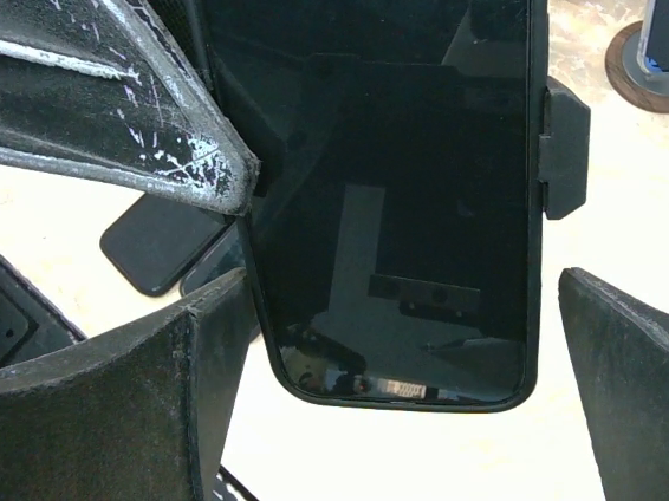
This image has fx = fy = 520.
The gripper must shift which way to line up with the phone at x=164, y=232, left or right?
My answer: left.
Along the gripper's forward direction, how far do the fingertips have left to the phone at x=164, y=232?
The phone at x=164, y=232 is 0.17 m ahead.
